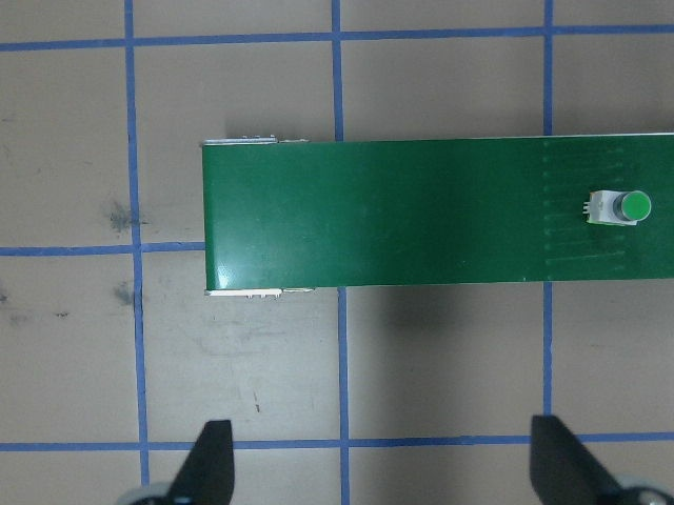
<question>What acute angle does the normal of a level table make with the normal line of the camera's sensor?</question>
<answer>3°.</answer>
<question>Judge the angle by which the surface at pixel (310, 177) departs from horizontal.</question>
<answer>0°.</answer>
